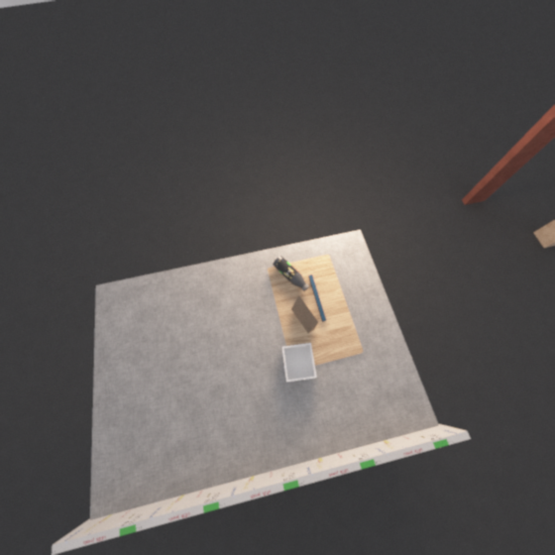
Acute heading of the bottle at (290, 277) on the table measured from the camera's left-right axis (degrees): 47
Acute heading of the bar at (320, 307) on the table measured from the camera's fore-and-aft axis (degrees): 11
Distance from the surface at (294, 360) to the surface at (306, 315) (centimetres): 17.0
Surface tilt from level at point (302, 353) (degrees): 1
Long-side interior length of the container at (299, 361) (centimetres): 10.6
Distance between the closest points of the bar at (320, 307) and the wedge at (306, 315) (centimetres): 4.2
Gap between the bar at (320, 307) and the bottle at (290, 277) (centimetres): 1.4
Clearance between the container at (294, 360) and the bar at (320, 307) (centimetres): 9.9
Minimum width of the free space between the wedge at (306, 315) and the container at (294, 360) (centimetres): 4.1
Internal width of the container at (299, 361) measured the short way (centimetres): 9.2
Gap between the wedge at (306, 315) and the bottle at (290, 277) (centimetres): 5.6
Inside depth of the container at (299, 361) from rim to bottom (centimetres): 4.1
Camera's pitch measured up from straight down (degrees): 22
